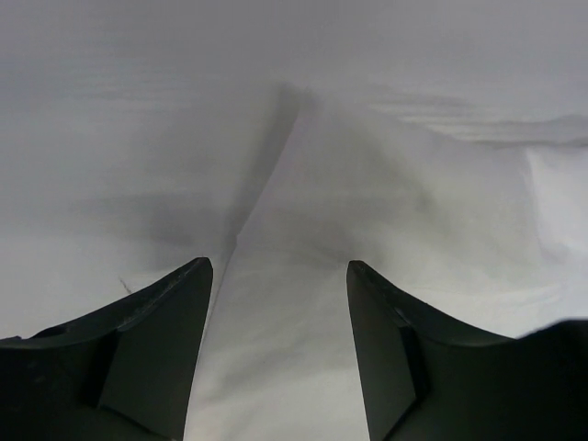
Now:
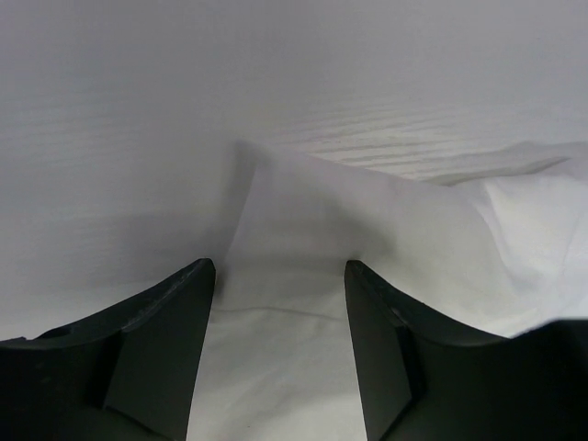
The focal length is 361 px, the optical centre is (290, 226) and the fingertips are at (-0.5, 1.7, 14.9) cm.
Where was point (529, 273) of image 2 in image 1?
[558, 248]
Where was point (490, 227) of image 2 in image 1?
[530, 196]
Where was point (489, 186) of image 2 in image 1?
[531, 156]
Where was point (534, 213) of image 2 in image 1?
[575, 188]
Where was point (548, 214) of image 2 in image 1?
out of view
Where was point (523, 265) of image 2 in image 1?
[553, 240]
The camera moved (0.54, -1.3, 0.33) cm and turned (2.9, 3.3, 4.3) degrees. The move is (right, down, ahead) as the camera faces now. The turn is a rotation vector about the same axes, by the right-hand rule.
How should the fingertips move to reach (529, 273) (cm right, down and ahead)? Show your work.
Same point in image 1: (558, 248)
Lens distortion: small
With the camera's turn undone = (558, 248) rotated by (-2.9, -3.3, -4.3) degrees = (529, 246)
Disparity in y = 246 - 273 = -27 px
Pixels from centre = 246 - 226 = 20 px
Depth = (focal length × move down - pixels from centre × move ahead) / disparity = (361 × (-1.3) - 20 × 0.33) / (-27) = (-469.3 - 6.6) / (-27) = -475.9 / (-27) = 17.6 cm
Right of the camera ≈ 11.9 cm
Down from the camera ≈ 2.3 cm
Offset = (right, down, depth) - fingertips = (11.9, 2.3, 17.6) - (-0.5, 1.7, 14.9) = (12.4, 0.6, 2.7) cm
Is that point where the fingertips would close? no
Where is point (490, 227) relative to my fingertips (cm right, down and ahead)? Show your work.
Same point in image 1: (530, 196)
Lens distortion: small
With the camera's turn undone = (530, 196) rotated by (-2.9, -3.3, -4.3) degrees = (498, 199)
Disparity in y = 199 - 227 = -28 px
Pixels from centre = 199 - 226 = -27 px
Depth = (focal length × move down - pixels from centre × move ahead) / disparity = (361 × (-1.3) - (-27) × 0.33) / (-28) = (-469.3 - (-8.91)) / (-28) = -460.39 / (-28) = 16.4 cm
Right of the camera = (x - centre x) × depth / focal length = (490 - 290) × 16.4 / 361 = 9.1 cm
Down from the camera = (y - centre y) × depth / focal length = (227 - 226) × 16.4 / 361 = 0.0 cm
Offset = (right, down, depth) - fingertips = (9.1, 0.0, 16.4) - (-0.5, 1.7, 14.9) = (9.6, -1.7, 1.5) cm
Is that point where the fingertips would close? no
